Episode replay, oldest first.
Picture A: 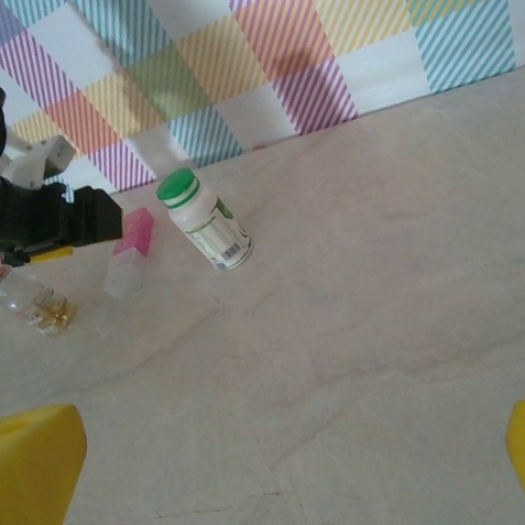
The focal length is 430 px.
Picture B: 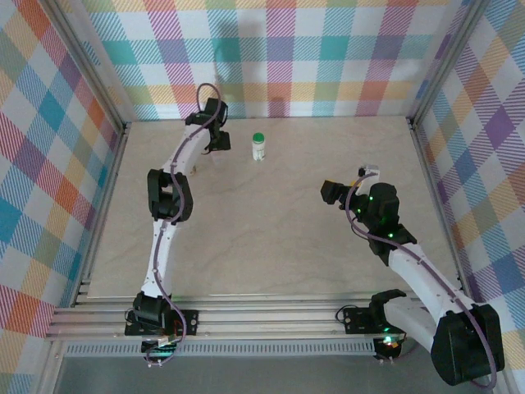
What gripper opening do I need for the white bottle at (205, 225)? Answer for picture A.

4.8 centimetres

